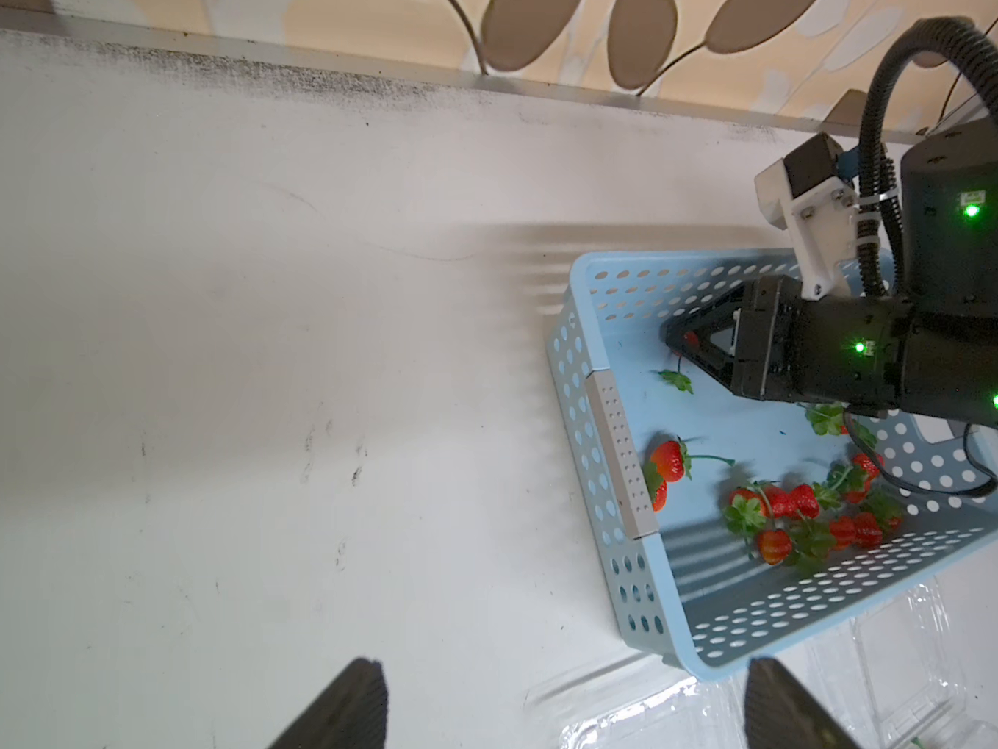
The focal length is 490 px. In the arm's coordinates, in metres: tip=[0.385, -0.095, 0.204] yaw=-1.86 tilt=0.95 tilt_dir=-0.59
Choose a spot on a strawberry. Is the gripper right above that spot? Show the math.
Strawberry: at (772, 542)
Going straight down, the gripper lands at: (427, 656)
Gap right in the image ≈ 0.223 m
Gap up in the image ≈ 0.063 m
Image right, in the arm's axes = (cos(yaw), sin(yaw)) = (cos(-1.86), sin(-1.86)) = (-0.285, -0.958)
Image up, in the arm's axes = (-sin(yaw), cos(yaw)) = (0.958, -0.285)
Move = gap right × image right + gap up × image up = 0.223 × (-0.285, -0.958) + 0.063 × (0.958, -0.285) = (-0.003, -0.232) m
Target = tip + move = (0.385, -0.095) + (-0.003, -0.232) = (0.382, -0.327) m
Length of the move = √((-0.003)² + (-0.232)²) = 0.232 m
Lined up (within 0.02 m)? 0.232 ≥ 0.02, so no
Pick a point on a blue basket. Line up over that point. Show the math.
Blue basket: at (708, 609)
Going straight down, the gripper lands at: (427, 656)
Gap right in the image ≈ 0.170 m
Gap up in the image ≈ 0.022 m
Image right, in the arm's axes = (cos(yaw), sin(yaw)) = (cos(-1.86), sin(-1.86)) = (-0.285, -0.958)
Image up, in the arm's axes = (-sin(yaw), cos(yaw)) = (0.958, -0.285)
Move = gap right × image right + gap up × image up = 0.170 × (-0.285, -0.958) + 0.022 × (0.958, -0.285) = (-0.027, -0.169) m
Target = tip + move = (0.385, -0.095) + (-0.027, -0.169) = (0.358, -0.264) m
Length of the move = √((-0.027)² + (-0.169)²) = 0.171 m
Lined up before moving (within 0.02 m)? 0.171 ≥ 0.02, so no
